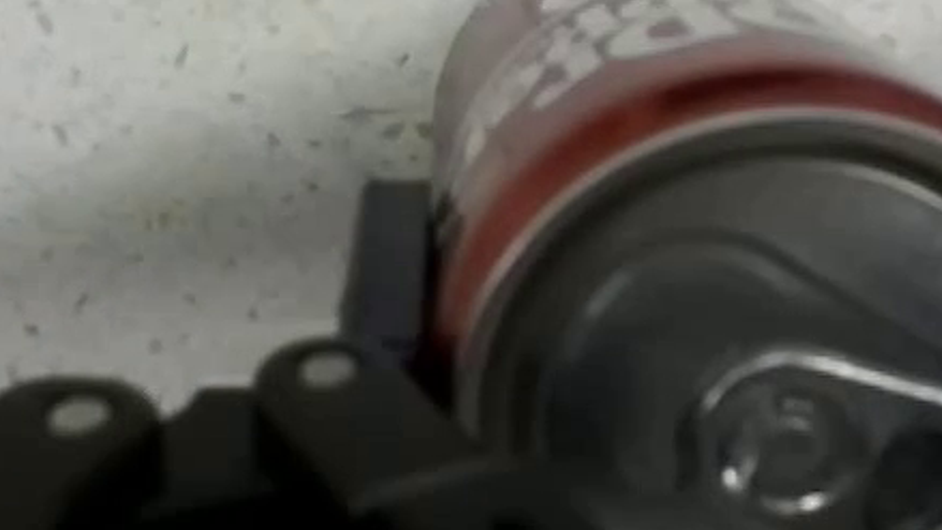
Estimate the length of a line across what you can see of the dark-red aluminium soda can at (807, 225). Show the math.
Physical size: about 4.1 cm
Edges: (701, 502), (873, 55)
Apparent size = sqrt((873 - 701)^2 + (502 - 55)^2) = 479 px
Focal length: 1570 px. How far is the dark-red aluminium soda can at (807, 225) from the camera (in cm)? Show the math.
Depth = focal length * physical size / apparent size = 1570 * 4.1 / 479 = 13.4 cm
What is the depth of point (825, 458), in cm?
12.6
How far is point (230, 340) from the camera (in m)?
0.24
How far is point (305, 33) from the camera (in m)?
0.23
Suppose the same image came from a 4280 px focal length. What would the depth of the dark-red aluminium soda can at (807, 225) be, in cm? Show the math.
Depth = focal length * physical size / apparent size = 4280 * 4.1 / 479 = 36.6 cm
